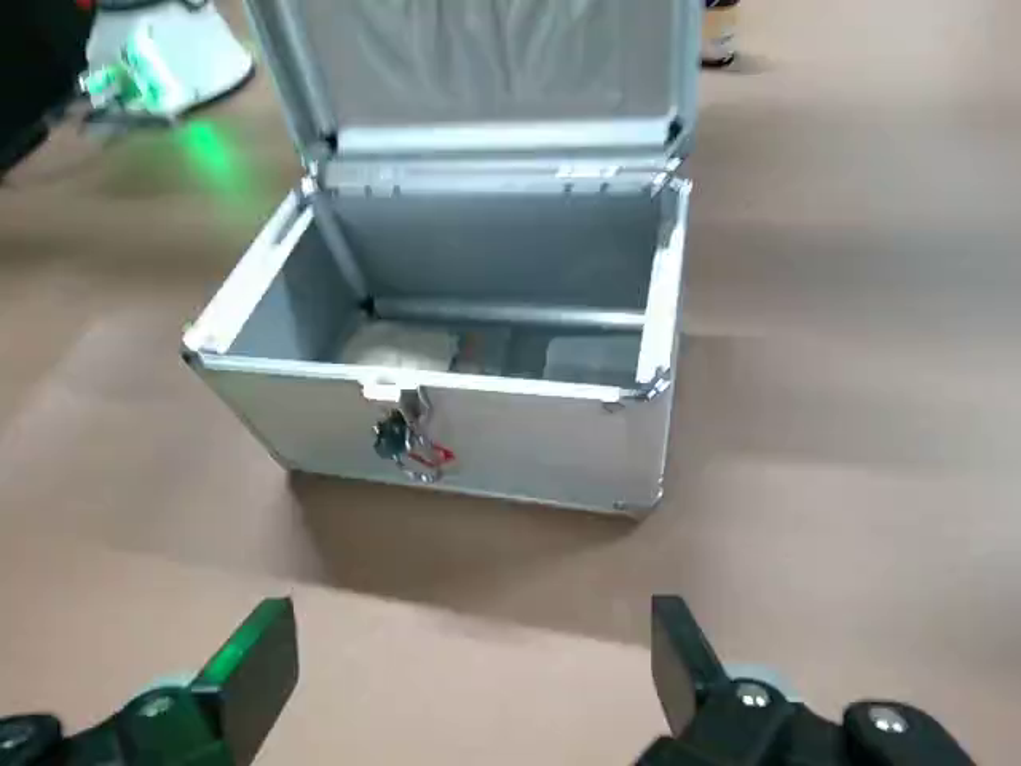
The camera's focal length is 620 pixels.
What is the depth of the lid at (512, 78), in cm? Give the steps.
True size ≈ 25.0 cm
Edge pixels: (275, 78), (696, 78)
Apparent size = 696 - 275 = 421 px
Depth = focal length * true size / apparent size = 620 * 25.0 / 421 = 36.8 cm
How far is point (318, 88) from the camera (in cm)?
39.2
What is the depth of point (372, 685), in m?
0.321
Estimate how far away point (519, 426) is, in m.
0.296
